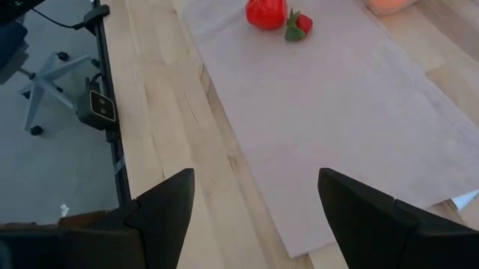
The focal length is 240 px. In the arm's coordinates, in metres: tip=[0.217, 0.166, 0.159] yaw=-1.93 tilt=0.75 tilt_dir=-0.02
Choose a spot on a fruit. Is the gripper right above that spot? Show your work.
Fruit: at (266, 11)
Where the gripper would land: (295, 204)
Gap right in the picture ≈ -0.015 m
Gap up in the picture ≈ 0.245 m
Picture right, in the arm's axes = (cos(yaw), sin(yaw)) = (cos(-1.93), sin(-1.93)) = (-0.352, -0.936)
Picture up, in the arm's axes = (-sin(yaw), cos(yaw)) = (0.936, -0.352)
Move = gap right × picture right + gap up × picture up = -0.015 × (-0.352, -0.936) + 0.245 × (0.936, -0.352) = (0.235, -0.072) m
Target = tip + move = (0.217, 0.166) + (0.235, -0.072) = (0.452, 0.094) m
Distance to move = √(0.235² + (-0.072)²) = 0.246 m
Lined up (within 0.02 m)? 0.246 ≥ 0.02, so no
